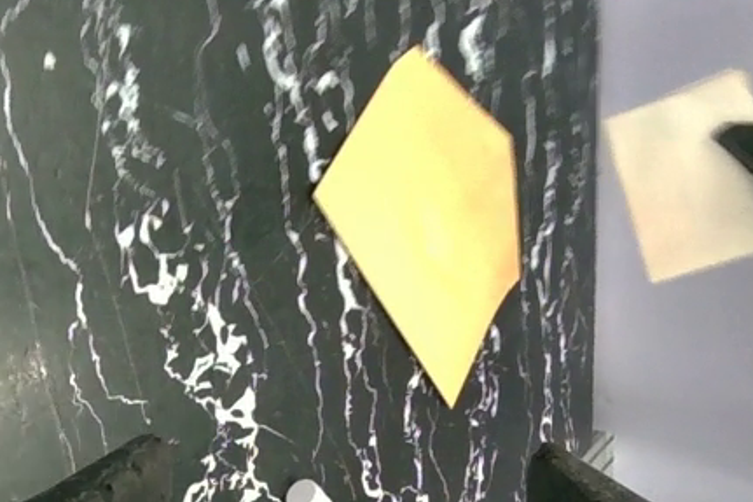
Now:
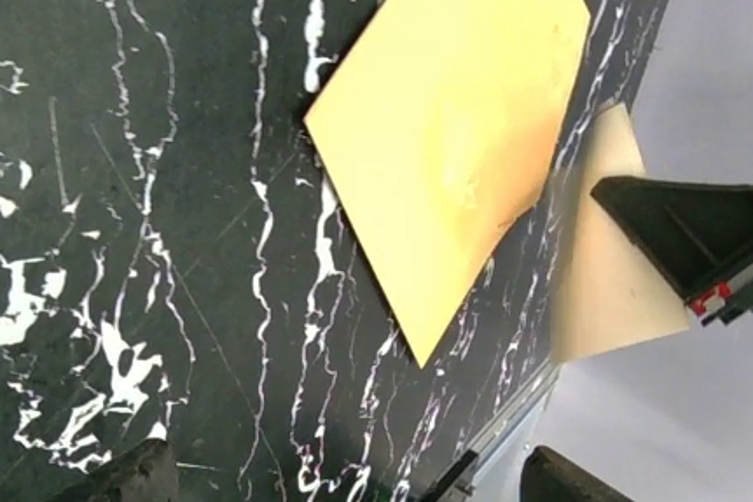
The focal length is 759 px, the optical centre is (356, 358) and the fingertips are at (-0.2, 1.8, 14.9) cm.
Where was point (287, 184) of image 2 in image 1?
[311, 237]
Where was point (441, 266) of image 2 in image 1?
[445, 321]
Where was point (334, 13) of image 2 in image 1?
[322, 134]
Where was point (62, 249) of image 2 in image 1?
[184, 252]
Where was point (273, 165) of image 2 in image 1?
[300, 223]
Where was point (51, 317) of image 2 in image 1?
[180, 293]
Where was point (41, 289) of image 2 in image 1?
[175, 274]
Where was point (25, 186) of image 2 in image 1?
[165, 213]
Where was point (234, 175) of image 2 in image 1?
[276, 226]
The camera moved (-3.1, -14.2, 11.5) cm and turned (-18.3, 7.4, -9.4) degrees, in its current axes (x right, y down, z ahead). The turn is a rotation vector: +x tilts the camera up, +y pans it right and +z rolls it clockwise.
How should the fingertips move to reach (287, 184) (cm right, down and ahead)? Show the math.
Match in image 1: (311, 237)
Lens distortion: small
Without the rotation = (311, 237) rotated by (18.3, -7.4, 9.4) degrees = (245, -54)
Disparity in y = -54 - 184 = -238 px
Pixels from centre = -54 - 358 = -412 px
Depth = (focal length × move down - pixels from centre × move ahead) / disparity = (759 × (-14.2) - (-412) × 11.5) / (-238) = (-10777.8 - (-4738)) / (-238) = -6039.8 / (-238) = 25.4 cm
Right of the camera = (x - centre x) × depth / focal length = (287 - 356) × 25.4 / 759 = -2.3 cm
Down from the camera = (y - centre y) × depth / focal length = (184 - 358) × 25.4 / 759 = -5.8 cm
Offset = (right, down, depth) - fingertips = (-2.3, -5.8, 25.4) - (-0.2, 1.8, 14.9) = (-2.1, -7.6, 10.5) cm
Between the fingers? no
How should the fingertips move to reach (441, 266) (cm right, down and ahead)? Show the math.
Match in image 1: (445, 321)
Lens distortion: small
Without the rotation = (445, 321) rotated by (18.3, -7.4, 9.4) degrees = (375, 76)
Disparity in y = 76 - 266 = -190 px
Pixels from centre = 76 - 358 = -282 px
Depth = (focal length × move down - pixels from centre × move ahead) / disparity = (759 × (-14.2) - (-282) × 11.5) / (-190) = (-10777.8 - (-3243)) / (-190) = -7534.8 / (-190) = 39.7 cm
Right of the camera = (x - centre x) × depth / focal length = (441 - 356) × 39.7 / 759 = 4.4 cm
Down from the camera = (y - centre y) × depth / focal length = (266 - 358) × 39.7 / 759 = -4.8 cm
Offset = (right, down, depth) - fingertips = (4.4, -4.8, 39.7) - (-0.2, 1.8, 14.9) = (4.6, -6.6, 24.8) cm
Between the fingers? no
